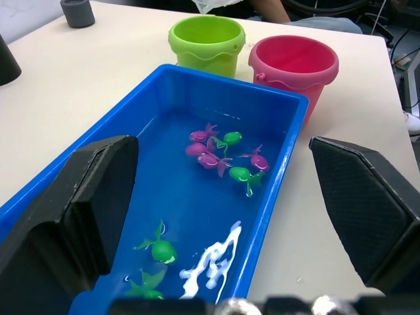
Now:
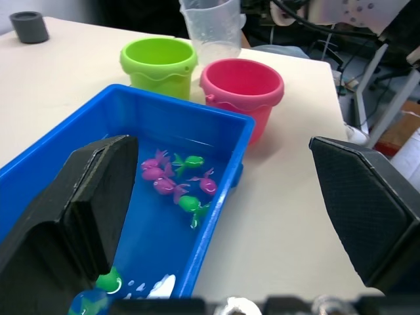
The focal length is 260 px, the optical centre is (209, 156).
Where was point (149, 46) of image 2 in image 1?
[197, 25]
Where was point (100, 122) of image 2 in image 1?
[152, 101]
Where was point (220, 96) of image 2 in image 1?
[271, 74]
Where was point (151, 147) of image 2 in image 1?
[199, 126]
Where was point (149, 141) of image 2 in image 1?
[197, 120]
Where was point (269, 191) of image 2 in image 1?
hidden
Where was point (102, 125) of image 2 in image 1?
[154, 105]
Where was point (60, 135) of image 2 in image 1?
[119, 113]
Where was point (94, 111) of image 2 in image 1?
[148, 90]
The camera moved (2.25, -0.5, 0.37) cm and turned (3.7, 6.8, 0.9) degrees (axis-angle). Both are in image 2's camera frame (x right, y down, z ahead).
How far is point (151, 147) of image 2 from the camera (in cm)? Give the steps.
Same point in image 1: (199, 126)
Lens distortion: small
Without the rotation = (199, 126) rotated by (-3.7, -6.8, -0.9) degrees = (168, 143)
Disparity in x = 168 − 151 = 17 px
Pixels from centre = 168 − 209 = -41 px
Depth = (focal length × move right − pixels from centre × move ahead) / disparity = (260 × 2.25 − (-41) × 0.37) / 17 = (585 − (-15.17)) / 17 = 600.17 / 17 = 35.3 cm
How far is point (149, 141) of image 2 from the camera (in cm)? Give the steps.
Same point in image 1: (197, 120)
Lens distortion: small
Without the rotation = (197, 120) rotated by (-3.7, -6.8, -0.9) degrees = (166, 137)
Disparity in x = 166 − 149 = 17 px
Pixels from centre = 166 − 209 = -43 px
Depth = (focal length × move right − pixels from centre × move ahead) / disparity = (260 × 2.25 − (-43) × 0.37) / 17 = (585 − (-15.91)) / 17 = 600.91 / 17 = 35.3 cm
